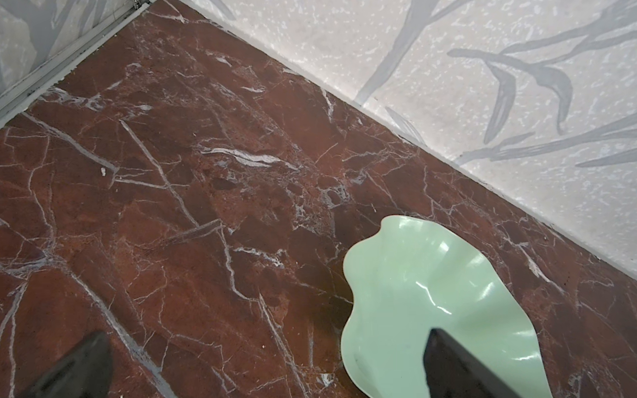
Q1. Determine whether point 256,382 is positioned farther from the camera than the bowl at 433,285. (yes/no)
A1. no

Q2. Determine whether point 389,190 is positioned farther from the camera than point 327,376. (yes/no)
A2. yes

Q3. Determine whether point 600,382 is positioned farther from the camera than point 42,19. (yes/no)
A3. yes

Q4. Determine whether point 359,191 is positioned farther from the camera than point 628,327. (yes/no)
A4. no

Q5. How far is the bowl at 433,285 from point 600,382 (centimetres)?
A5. 28.2

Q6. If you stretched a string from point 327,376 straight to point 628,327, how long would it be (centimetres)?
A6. 53.9

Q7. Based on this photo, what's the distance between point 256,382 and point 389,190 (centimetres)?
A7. 29.0

